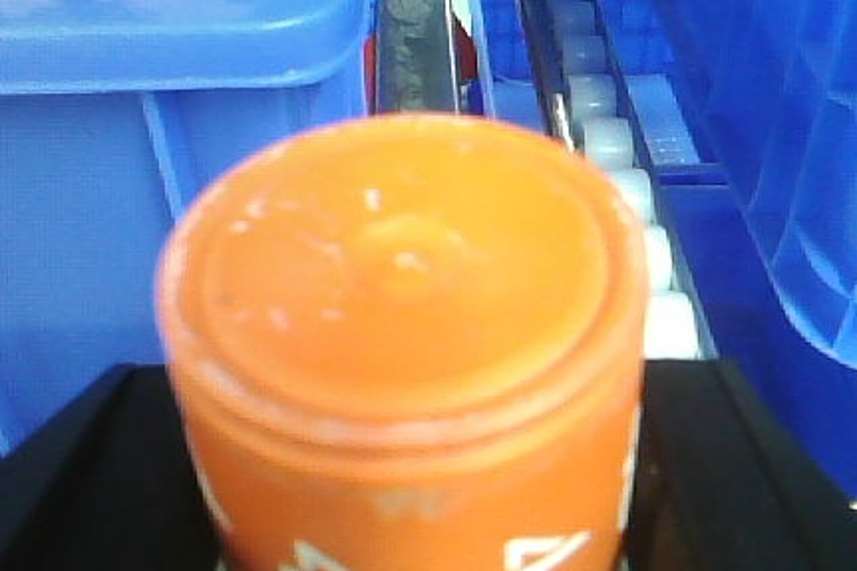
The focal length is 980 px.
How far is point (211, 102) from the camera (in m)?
0.203
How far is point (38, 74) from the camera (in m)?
0.186
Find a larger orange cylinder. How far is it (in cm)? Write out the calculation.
Position in the image: (402, 271)
Endpoints: (173, 388), (641, 388)
Span in the image = 641 − 173 = 468 px
Real span ≈ 4.0 cm
Depth = focal length × real span ÷ span in the image = 980 × 4.0 ÷ 468 = 8.4 cm
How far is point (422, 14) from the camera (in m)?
0.448
